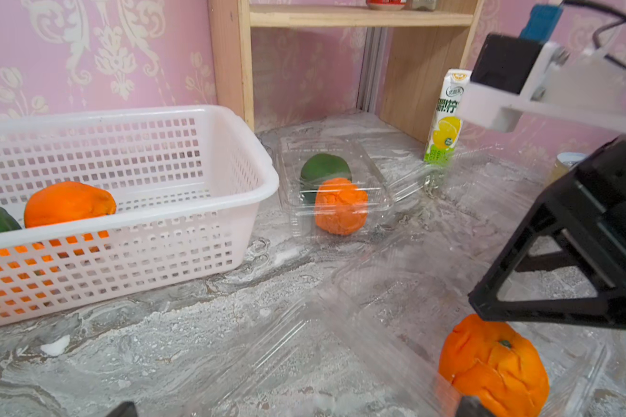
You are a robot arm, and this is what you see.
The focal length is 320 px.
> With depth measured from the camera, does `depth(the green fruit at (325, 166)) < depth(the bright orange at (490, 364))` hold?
no
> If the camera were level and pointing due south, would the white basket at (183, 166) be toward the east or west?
east
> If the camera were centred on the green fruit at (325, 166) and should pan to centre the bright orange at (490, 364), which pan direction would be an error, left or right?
left
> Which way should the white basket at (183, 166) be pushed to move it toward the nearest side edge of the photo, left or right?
left
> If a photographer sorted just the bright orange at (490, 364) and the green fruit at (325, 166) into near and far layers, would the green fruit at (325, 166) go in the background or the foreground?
the background
